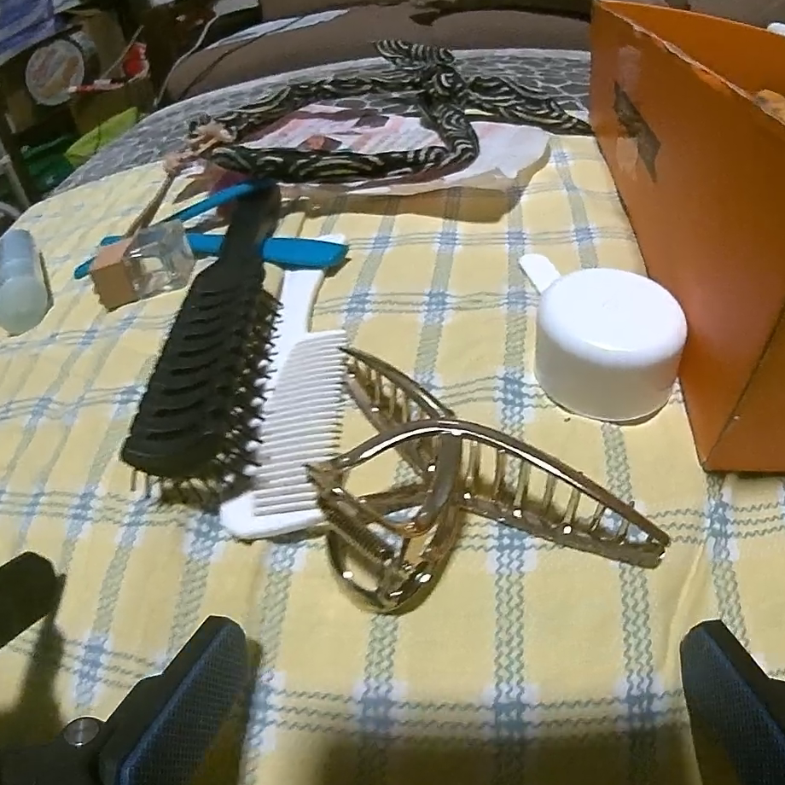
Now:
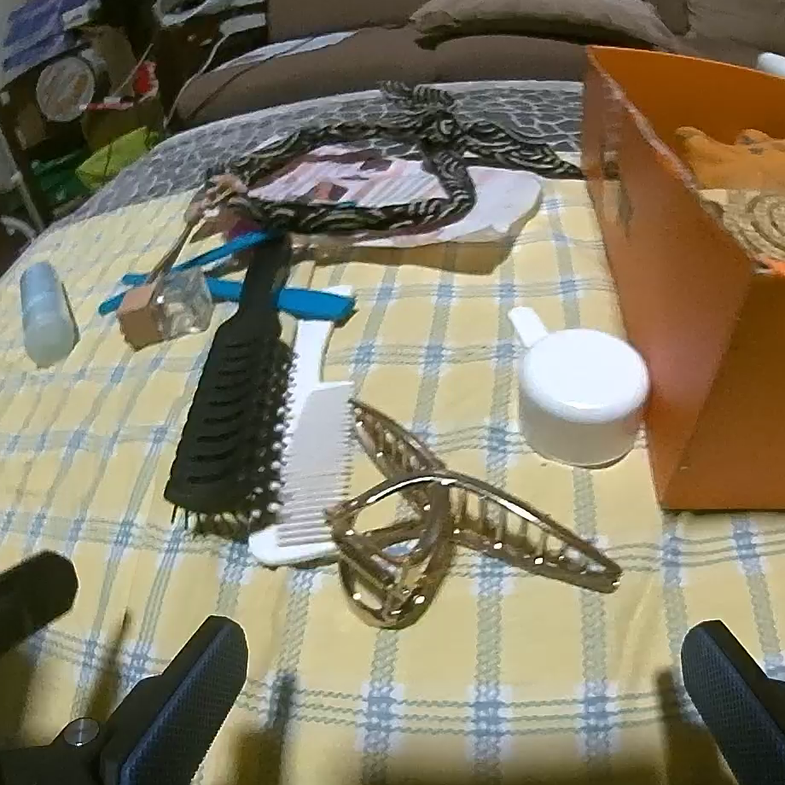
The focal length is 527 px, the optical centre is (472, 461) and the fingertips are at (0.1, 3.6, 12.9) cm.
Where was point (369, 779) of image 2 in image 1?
out of view
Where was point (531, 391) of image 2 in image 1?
[553, 332]
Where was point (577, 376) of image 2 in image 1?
[607, 315]
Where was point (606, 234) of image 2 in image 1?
[620, 185]
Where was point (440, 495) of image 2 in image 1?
[449, 449]
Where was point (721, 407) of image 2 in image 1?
[784, 341]
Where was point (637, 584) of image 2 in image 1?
[683, 558]
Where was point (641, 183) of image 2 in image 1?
[670, 112]
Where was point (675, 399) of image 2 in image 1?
[718, 344]
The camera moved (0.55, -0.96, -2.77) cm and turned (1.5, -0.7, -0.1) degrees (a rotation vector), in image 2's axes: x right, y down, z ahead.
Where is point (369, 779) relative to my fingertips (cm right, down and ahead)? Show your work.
Match in image 1: out of view, so can't triangulate
Depth by eye ≈ 12.8 cm
Right of the camera ≈ -2.9 cm
Down from the camera ≈ 9.0 cm
Offset = (right, down, depth) - fingertips = (-2.9, 9.0, 12.8) - (0.1, 3.6, 12.9) = (-3.0, 5.4, -0.1) cm
If I closed now, would that point be between the fingertips? no
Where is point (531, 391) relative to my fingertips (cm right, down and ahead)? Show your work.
Match in image 1: (553, 332)
Lens distortion: small
Without the rotation = (553, 332) rotated by (-1.5, 0.7, 0.1) degrees = (559, 346)
Shift in y = 346 - 391 = -45 px
Pixels from centre = 346 - 461 = -115 px
Depth = (focal length * move down - pixels from centre * move ahead) / shift = (527 * (-0.96) - (-115) * (-2.77)) / (-45) = (-505.92 - 318.55) / (-45) = -824.47 / (-45) = 18.3 cm
Right of the camera = (x - centre x) * depth / focal length = (531 - 472) * 18.3 / 527 = 2.0 cm
Down from the camera = (y - centre y) * depth / focal length = (391 - 461) * 18.3 / 527 = -2.4 cm
Offset = (right, down, depth) - fingertips = (2.0, -2.4, 18.3) - (0.1, 3.6, 12.9) = (1.9, -6.0, 5.4) cm
If I closed now, would that point be between the fingertips? no
